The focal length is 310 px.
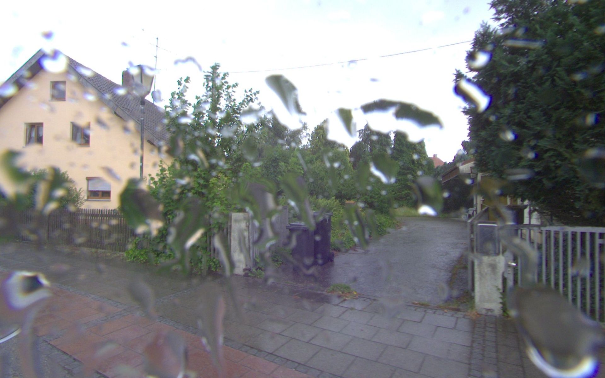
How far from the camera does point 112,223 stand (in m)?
7.72

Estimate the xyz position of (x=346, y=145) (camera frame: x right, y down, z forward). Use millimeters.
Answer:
(4668, -5000, 32859)

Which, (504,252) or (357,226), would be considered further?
(357,226)

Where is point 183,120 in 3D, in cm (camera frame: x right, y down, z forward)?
(-257, -155, 667)

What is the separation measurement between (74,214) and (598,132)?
10.8 metres

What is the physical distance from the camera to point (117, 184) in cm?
1509

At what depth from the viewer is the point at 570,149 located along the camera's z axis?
3.72m

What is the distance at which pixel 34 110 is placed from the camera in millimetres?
15795

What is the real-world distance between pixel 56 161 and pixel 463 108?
720 inches

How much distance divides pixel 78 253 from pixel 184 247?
12.0 ft

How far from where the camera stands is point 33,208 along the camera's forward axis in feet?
30.6

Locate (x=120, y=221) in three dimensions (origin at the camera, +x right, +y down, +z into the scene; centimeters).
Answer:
(-446, 62, 755)

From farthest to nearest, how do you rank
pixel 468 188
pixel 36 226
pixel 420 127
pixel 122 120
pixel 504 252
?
pixel 420 127, pixel 468 188, pixel 122 120, pixel 36 226, pixel 504 252

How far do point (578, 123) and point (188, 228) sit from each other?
663 centimetres

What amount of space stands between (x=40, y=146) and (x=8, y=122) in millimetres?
2240

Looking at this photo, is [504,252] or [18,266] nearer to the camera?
[504,252]

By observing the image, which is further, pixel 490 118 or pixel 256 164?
pixel 256 164

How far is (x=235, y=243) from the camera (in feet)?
18.6

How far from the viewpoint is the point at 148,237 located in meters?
6.69

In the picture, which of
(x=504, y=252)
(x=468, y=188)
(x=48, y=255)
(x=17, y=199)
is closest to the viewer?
(x=504, y=252)

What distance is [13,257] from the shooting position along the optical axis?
7160 mm

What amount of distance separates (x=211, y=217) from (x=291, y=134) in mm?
36034

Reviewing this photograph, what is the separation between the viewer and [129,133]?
1511 centimetres
